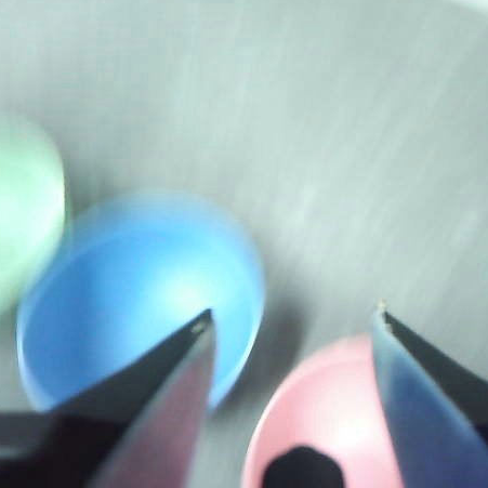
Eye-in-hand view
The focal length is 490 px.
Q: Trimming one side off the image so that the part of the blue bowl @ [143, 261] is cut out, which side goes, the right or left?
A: left
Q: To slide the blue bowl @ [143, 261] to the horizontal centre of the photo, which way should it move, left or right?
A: right
